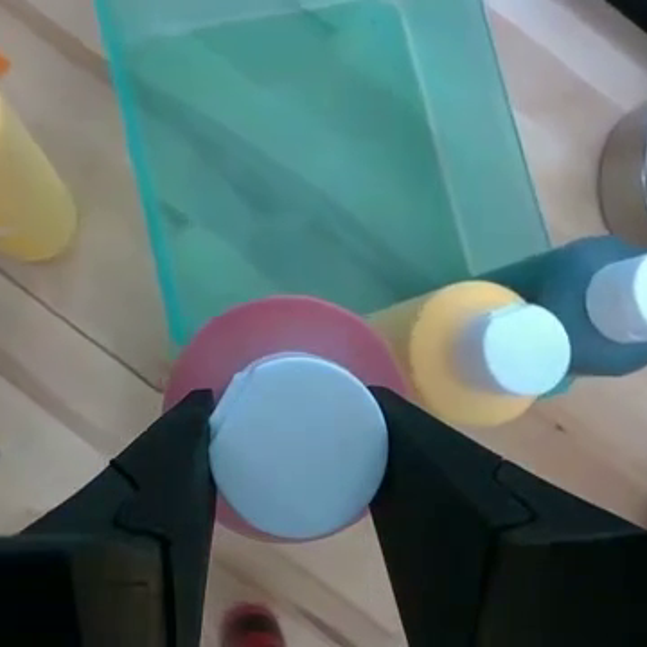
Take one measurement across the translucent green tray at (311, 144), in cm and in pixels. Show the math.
Real span: about 23.0 cm
Edge pixels: (135, 179), (505, 94)
Span in the image = sqrt((505 - 135)^2 + (179 - 94)^2) = 380 px
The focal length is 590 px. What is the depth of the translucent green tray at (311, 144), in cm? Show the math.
Distance from the camera = focal length * real span / span in the image = 590 * 23.0 / 380 = 35.7 cm
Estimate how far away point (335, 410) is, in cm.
9.1
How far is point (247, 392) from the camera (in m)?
0.091
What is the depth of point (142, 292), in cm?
32.6
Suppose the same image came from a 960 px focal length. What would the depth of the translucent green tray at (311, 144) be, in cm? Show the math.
Distance from the camera = focal length * real span / span in the image = 960 * 23.0 / 380 = 58.1 cm
